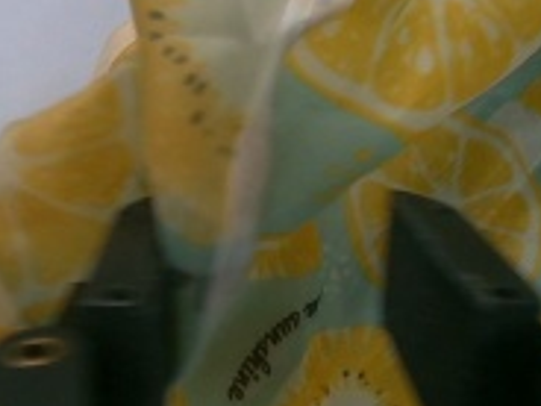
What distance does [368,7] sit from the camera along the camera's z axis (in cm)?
10.2

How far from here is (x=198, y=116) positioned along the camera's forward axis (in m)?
0.09

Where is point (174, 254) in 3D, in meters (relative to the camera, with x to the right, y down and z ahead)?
(-0.015, 0.008, 0.096)

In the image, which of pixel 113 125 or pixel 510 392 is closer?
pixel 510 392

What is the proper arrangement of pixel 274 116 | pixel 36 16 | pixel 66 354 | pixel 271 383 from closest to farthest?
pixel 66 354, pixel 274 116, pixel 271 383, pixel 36 16

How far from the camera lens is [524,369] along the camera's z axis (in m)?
0.08

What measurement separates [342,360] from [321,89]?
7.6cm

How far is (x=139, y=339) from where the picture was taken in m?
0.07

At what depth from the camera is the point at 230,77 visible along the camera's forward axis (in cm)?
9.1

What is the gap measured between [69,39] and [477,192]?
0.569 ft

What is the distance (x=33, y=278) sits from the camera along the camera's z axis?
11.8 centimetres

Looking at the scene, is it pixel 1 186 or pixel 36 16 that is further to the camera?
pixel 36 16

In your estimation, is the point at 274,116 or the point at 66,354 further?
the point at 274,116

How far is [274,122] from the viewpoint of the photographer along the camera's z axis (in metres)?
0.10

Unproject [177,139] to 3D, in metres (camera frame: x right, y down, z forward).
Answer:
(-0.014, -0.009, 0.092)

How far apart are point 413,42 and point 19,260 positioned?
0.263 ft

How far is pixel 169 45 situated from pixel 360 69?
0.03 m

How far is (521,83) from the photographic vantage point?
0.622ft

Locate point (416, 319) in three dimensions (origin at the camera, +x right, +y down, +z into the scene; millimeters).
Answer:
(20, 16, 92)

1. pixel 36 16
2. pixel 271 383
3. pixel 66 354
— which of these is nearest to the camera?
pixel 66 354

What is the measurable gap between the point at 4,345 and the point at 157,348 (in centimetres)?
1.8

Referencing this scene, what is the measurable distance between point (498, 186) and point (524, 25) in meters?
0.07

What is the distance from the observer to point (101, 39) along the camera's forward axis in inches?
10.19
